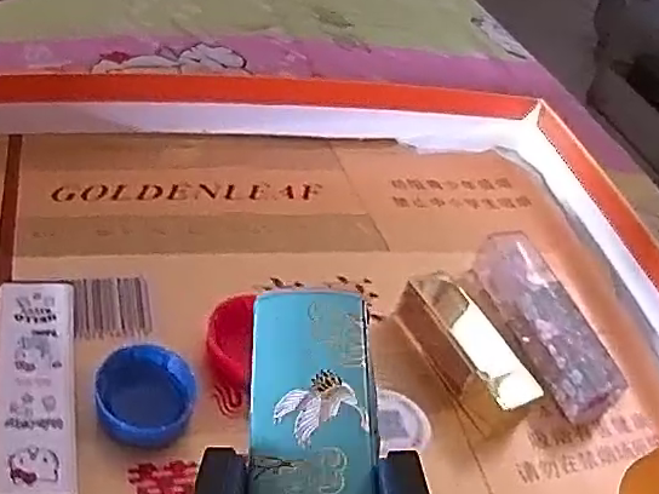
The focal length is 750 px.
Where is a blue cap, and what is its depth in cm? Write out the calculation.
Pixel: (145, 385)
Edge pixels: (93, 387), (194, 403)
Span in the image = sqrt((194 - 93)^2 + (403 - 387)^2) = 102 px
Real span ≈ 3.0 cm
Depth = focal length * real span / span in the image = 750 * 3.0 / 102 = 22.1 cm
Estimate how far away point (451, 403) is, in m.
0.249
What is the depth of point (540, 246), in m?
0.324
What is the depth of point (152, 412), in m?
0.216
